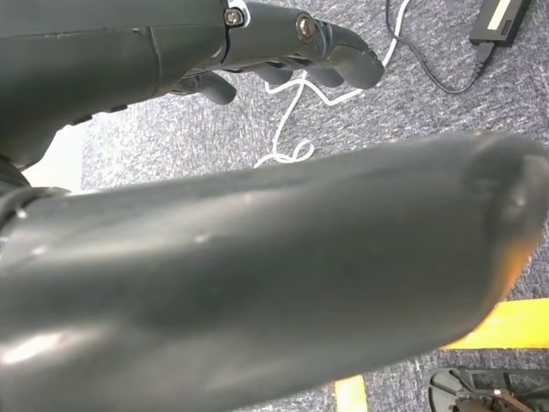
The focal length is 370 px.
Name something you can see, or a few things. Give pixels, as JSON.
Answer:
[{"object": "white cable", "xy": [292, 103]}]

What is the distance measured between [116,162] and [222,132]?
40.5 cm

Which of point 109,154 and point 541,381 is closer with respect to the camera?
point 541,381

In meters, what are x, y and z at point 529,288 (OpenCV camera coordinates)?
(0.324, 0.105, 0.474)

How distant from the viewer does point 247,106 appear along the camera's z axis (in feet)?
2.59

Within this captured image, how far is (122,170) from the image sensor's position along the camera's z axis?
102.1 cm

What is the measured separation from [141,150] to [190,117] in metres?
0.19

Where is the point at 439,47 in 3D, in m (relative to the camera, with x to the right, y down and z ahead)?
(0.254, -0.244, 0.576)

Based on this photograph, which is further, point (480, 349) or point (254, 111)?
point (254, 111)

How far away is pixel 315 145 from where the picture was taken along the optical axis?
67.9 centimetres

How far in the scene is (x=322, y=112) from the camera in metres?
0.68

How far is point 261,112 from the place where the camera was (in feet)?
2.51

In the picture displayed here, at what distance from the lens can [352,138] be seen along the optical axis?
638 millimetres

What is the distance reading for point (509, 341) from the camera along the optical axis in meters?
0.48

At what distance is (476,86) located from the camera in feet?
1.76

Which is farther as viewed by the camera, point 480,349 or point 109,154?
point 109,154

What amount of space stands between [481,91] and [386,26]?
0.20 metres

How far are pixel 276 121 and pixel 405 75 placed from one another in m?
0.25
